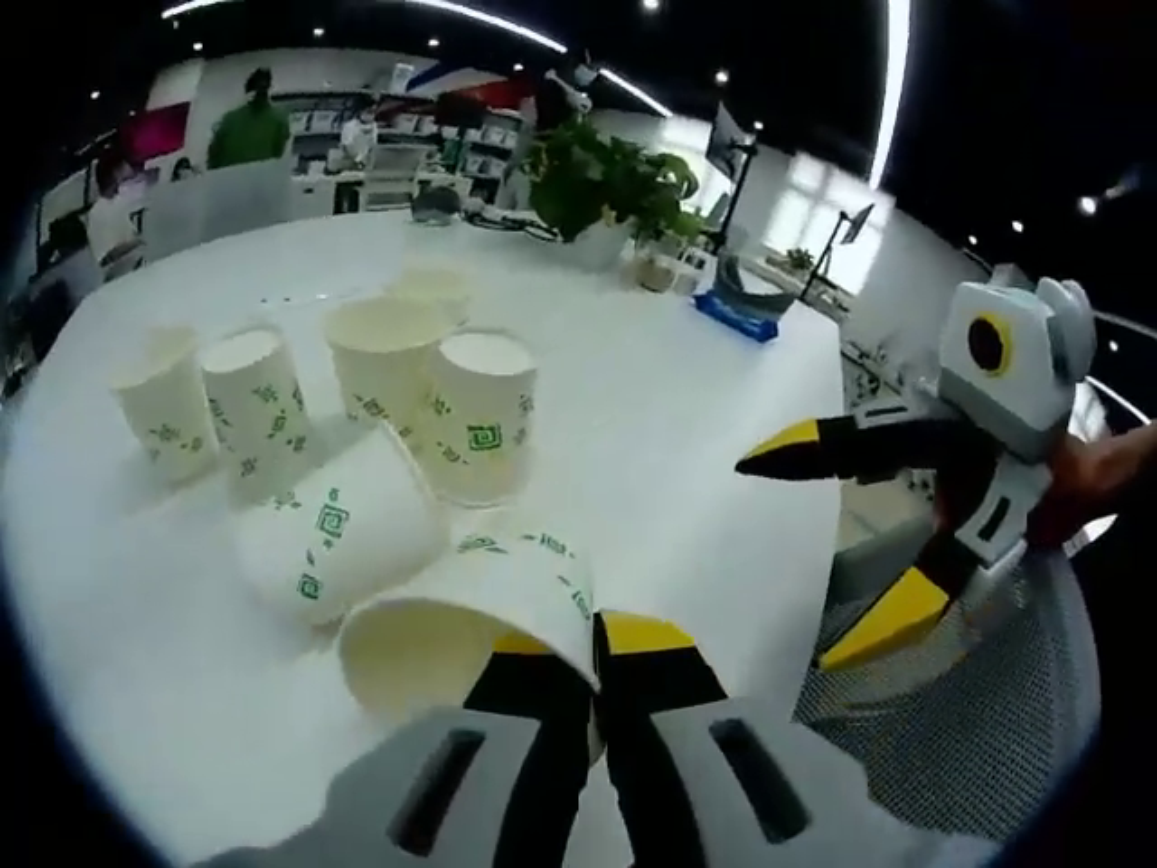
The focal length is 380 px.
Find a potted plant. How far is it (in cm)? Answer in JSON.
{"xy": [601, 190], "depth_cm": 60.0}
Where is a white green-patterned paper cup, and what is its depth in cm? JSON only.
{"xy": [479, 402], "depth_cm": 17.8}
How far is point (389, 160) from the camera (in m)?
2.023
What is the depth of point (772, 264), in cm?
357.4
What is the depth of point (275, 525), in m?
0.110
